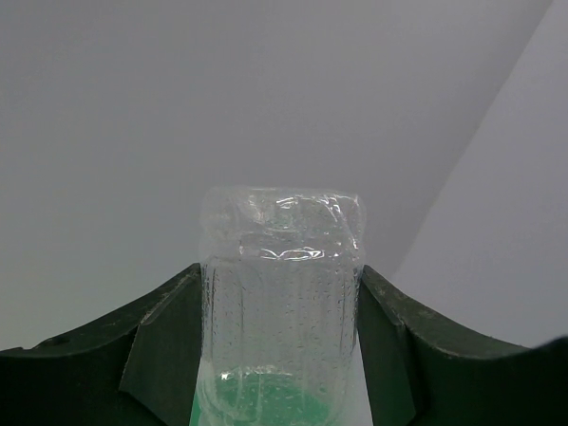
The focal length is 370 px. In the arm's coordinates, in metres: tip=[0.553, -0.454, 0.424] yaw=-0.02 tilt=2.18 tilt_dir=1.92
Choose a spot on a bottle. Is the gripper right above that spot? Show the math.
Bottle: at (281, 250)
Spot straight below the gripper: (283, 273)
Gap right in the image ≈ -0.005 m
Gap up in the image ≈ -0.002 m
Image right, in the arm's axes = (cos(yaw), sin(yaw)) = (cos(-0.02), sin(-0.02)) = (1.000, -0.020)
Image up, in the arm's axes = (-sin(yaw), cos(yaw)) = (0.020, 1.000)
Move = gap right · image right + gap up · image up = -0.005 · (1.000, -0.020) + (-0.002) · (0.020, 1.000) = (-0.005, -0.002) m
Target = tip + move = (0.553, -0.454) + (-0.005, -0.002) = (0.548, -0.456) m
Distance to move = √((-0.005)² + (-0.002)²) = 0.005 m
Lined up (within 0.02 m)? 0.005 < 0.02, so yes
